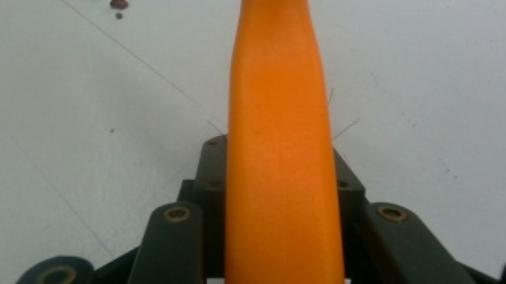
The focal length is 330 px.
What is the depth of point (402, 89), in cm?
20.1
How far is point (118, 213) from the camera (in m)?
0.175
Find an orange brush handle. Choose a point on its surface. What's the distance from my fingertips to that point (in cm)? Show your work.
Where the fingertips would meet: at (261, 162), depth: about 11.2 cm
Orange brush handle: at (283, 260), depth: about 6.4 cm
Ahead = object depth - fingertip depth = 6.4 - 11.2 = -4.8 cm
Right of the fingertips: about 0.1 cm
Down from the fingertips: about 1.6 cm
Straight-line distance = sqrt(ahead^2 + right^2 + down^2) = sqrt((-4.8)^2 + 0.1^2 + 1.6^2) = 5.1 cm
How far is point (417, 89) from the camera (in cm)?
20.0
